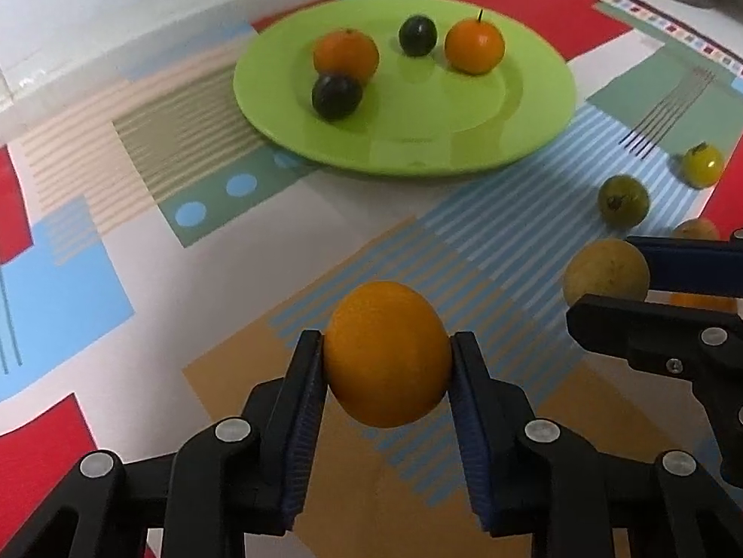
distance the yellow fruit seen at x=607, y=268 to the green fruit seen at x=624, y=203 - 9 centimeters
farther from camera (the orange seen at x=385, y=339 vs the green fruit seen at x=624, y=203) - the green fruit
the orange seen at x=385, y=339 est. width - 3 centimeters
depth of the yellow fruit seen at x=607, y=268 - 13 centimeters
